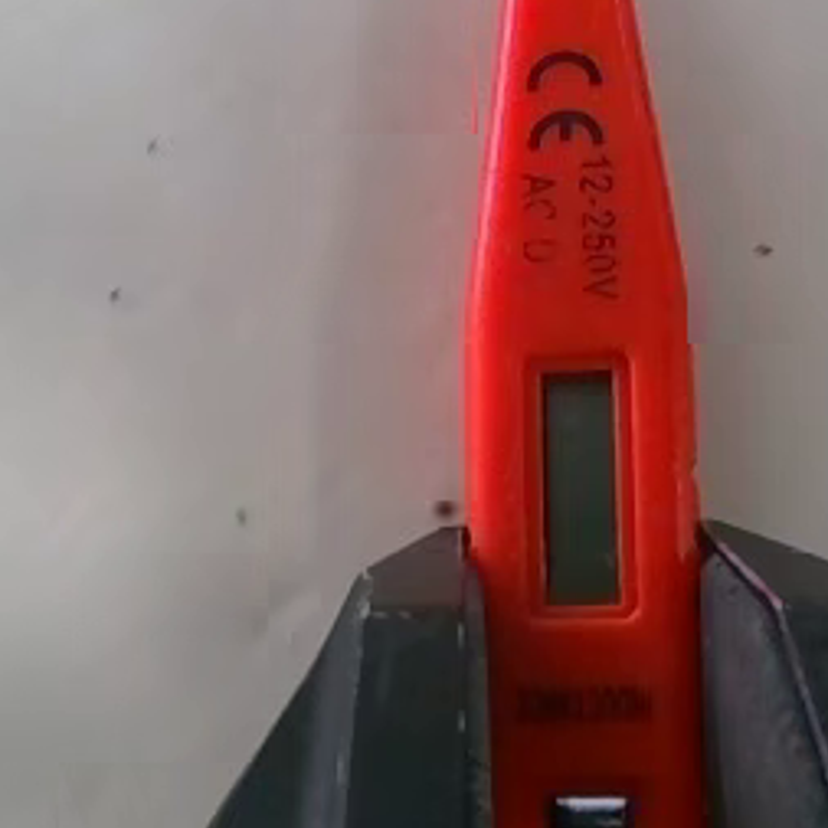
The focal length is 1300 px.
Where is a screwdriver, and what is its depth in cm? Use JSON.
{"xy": [577, 328], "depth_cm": 9.2}
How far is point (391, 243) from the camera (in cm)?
10.8
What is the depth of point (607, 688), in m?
0.09
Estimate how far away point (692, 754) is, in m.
0.09
